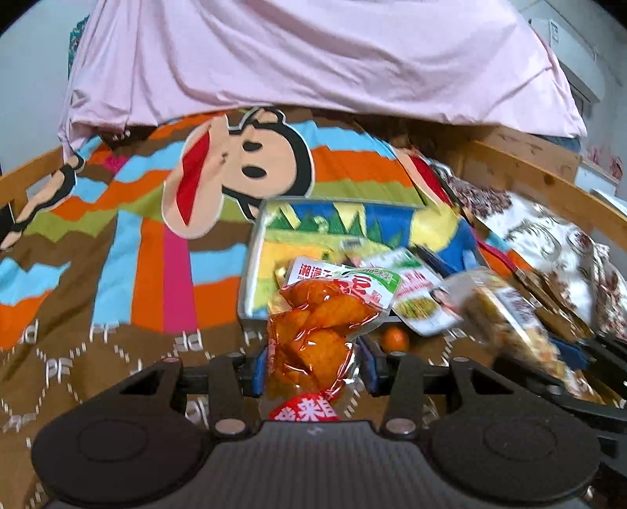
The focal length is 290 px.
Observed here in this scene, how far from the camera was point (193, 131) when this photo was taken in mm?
532

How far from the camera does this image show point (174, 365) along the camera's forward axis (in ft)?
0.301

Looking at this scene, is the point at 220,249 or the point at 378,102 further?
the point at 378,102

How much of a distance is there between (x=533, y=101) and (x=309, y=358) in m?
0.906

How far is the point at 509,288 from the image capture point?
15.9 cm

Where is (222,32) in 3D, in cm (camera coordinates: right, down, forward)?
(-24.9, -63.8, 54.4)

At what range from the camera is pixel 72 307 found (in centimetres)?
23.2

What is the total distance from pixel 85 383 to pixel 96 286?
0.411ft

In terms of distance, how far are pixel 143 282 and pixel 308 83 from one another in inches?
22.76

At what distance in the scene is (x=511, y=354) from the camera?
0.466 feet

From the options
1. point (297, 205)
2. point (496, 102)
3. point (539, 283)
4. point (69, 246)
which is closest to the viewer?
point (69, 246)

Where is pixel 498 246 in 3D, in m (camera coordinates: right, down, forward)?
(0.339, -0.049, 0.466)

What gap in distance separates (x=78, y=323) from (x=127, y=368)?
81 mm

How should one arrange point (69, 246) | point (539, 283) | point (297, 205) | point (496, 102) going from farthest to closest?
point (496, 102) → point (297, 205) → point (539, 283) → point (69, 246)

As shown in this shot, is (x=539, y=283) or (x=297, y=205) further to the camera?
(x=297, y=205)

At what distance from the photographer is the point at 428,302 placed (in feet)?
1.114

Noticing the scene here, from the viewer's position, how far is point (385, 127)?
704 mm

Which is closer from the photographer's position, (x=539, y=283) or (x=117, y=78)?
(x=539, y=283)

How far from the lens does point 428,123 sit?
32.35 inches

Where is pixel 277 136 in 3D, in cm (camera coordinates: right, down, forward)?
(-8.3, -28.7, 56.6)

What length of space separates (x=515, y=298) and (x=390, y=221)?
368 millimetres

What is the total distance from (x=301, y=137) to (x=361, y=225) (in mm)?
249

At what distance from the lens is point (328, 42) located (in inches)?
21.47
